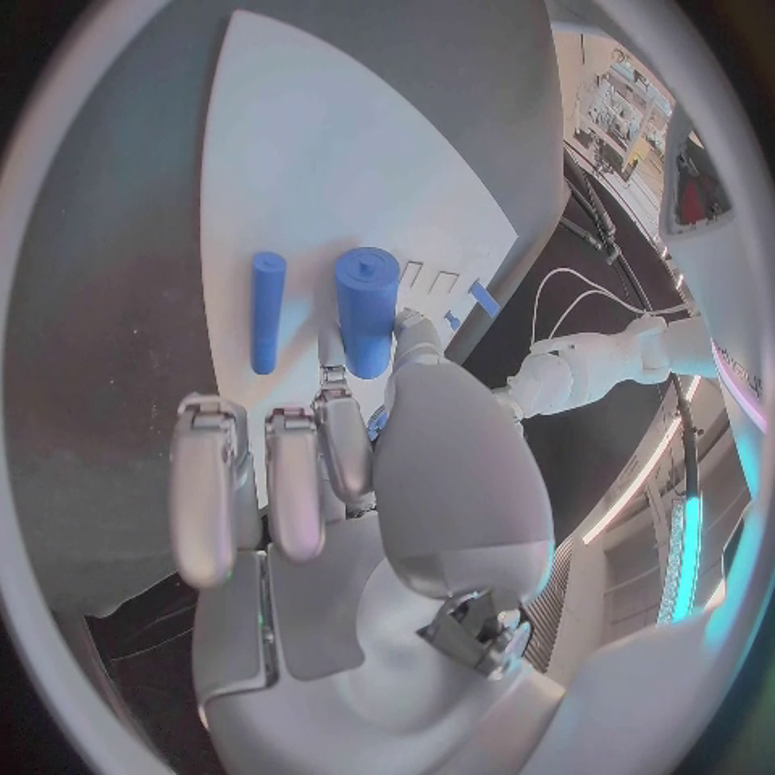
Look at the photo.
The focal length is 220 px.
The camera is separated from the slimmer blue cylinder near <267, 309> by 8 centimetres.
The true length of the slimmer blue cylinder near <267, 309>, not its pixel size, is 5 centimetres.
